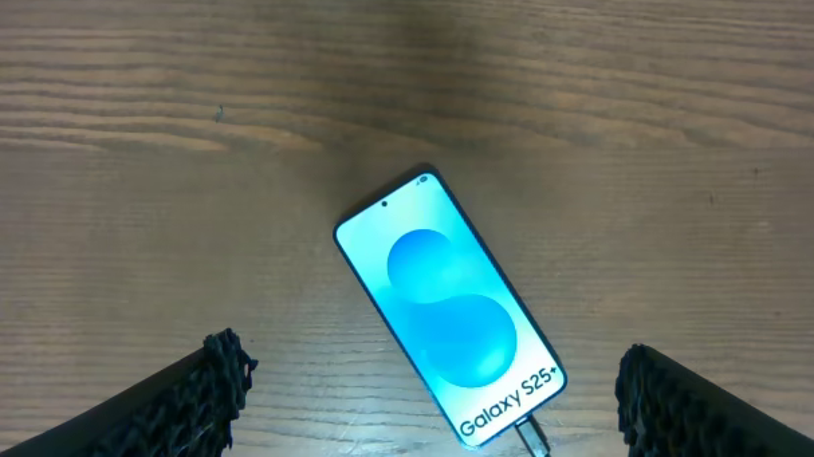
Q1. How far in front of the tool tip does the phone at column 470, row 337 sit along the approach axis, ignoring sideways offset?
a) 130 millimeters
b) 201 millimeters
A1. a

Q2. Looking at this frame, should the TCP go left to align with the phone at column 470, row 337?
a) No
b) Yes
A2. a

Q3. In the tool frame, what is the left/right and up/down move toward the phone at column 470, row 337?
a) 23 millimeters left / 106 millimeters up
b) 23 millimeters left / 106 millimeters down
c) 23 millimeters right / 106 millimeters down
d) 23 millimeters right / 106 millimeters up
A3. c

